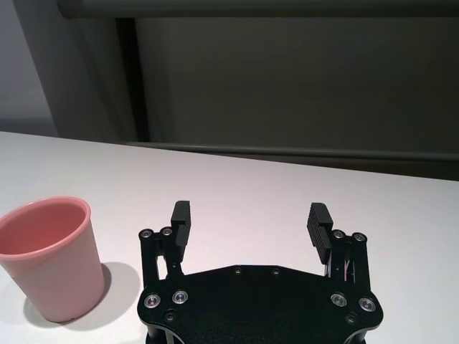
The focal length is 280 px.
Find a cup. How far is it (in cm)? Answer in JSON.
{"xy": [48, 250], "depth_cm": 18.6}
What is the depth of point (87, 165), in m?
0.457
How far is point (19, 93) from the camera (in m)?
0.582
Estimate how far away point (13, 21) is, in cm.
50.8
